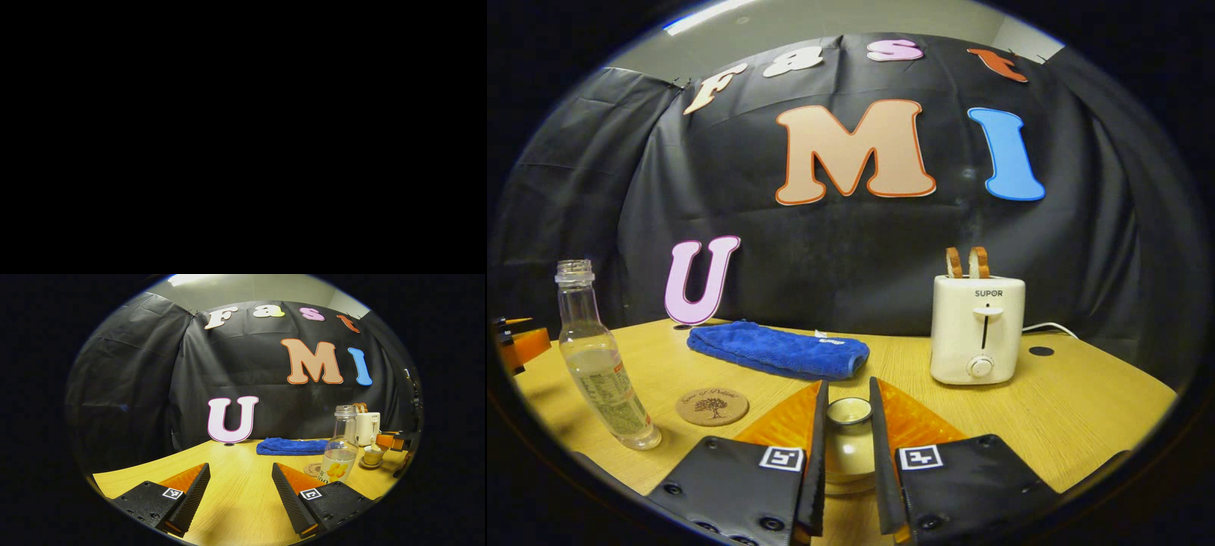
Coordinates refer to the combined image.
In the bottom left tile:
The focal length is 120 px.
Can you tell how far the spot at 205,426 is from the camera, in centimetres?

Somewhere near 73.3 cm.

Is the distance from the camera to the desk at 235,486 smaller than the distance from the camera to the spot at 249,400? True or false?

true

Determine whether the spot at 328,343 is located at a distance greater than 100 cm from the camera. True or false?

false

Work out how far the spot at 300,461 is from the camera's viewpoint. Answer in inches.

That's 13.5 in.

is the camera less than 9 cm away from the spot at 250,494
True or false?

false

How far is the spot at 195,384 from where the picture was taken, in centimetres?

Depth: 75.5 cm.

